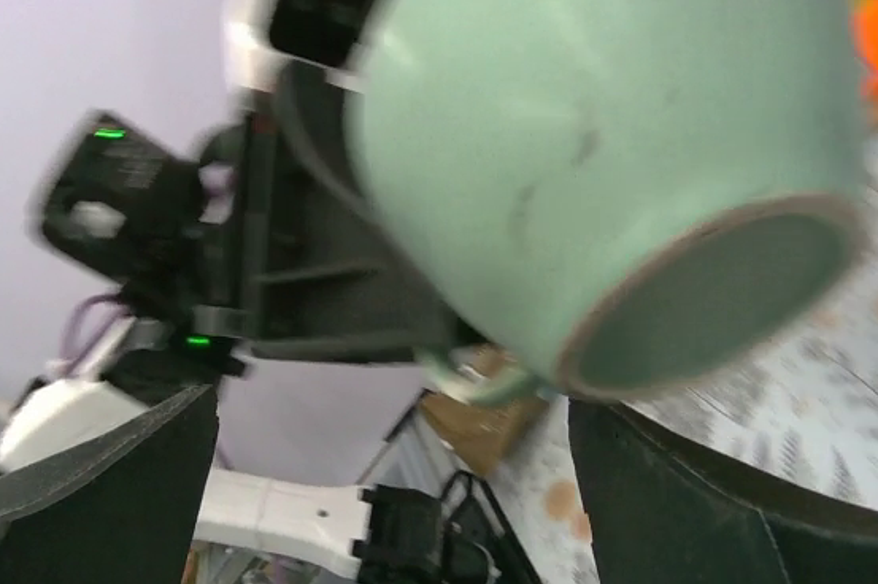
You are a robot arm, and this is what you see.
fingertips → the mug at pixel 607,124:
3.5in.
